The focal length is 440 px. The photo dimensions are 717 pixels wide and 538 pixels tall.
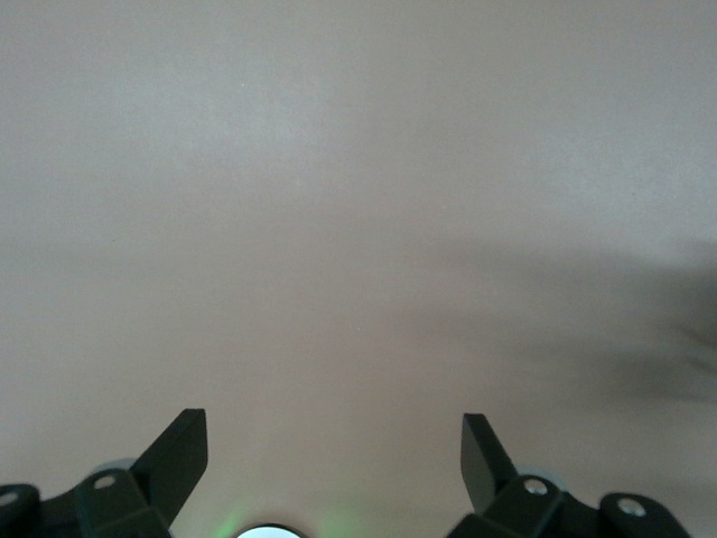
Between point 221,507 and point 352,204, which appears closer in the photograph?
point 352,204

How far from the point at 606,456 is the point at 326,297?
18.26 inches

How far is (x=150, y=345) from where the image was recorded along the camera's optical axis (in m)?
0.61

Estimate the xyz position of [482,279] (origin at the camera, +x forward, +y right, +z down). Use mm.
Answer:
(579, 160, 8)

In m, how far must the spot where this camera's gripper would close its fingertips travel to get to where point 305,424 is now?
0.49

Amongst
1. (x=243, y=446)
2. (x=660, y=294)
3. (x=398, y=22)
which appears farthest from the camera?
(x=243, y=446)

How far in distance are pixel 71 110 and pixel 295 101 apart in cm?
29.2

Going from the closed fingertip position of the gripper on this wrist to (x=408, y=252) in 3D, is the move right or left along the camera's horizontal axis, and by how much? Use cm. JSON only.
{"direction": "right", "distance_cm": 7.2}

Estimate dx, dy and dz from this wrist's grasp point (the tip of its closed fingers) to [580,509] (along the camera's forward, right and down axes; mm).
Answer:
(-59, 64, -5)

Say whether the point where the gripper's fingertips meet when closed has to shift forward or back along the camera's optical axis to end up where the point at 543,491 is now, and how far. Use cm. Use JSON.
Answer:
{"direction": "back", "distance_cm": 6.2}

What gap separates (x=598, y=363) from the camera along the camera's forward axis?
0.60 m

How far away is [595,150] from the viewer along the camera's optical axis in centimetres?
54.3

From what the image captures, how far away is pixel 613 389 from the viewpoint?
602 mm

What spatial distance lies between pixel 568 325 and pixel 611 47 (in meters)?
0.35

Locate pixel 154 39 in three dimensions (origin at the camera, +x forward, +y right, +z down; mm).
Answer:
(536, -259, -292)

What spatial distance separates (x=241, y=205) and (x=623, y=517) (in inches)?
21.41

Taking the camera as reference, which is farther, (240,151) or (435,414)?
(435,414)

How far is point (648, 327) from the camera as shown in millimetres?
584

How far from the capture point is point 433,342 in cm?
59.8

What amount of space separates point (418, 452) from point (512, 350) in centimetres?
20.2

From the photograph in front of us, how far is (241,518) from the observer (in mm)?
664

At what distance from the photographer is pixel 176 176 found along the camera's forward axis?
0.57 meters

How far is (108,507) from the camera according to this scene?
0.10 meters

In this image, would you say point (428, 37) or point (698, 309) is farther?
point (698, 309)

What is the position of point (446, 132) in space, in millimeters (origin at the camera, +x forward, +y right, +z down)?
(545, 106, -177)

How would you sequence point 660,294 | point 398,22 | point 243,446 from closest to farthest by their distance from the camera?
point 398,22, point 660,294, point 243,446

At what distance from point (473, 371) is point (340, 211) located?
0.942 feet
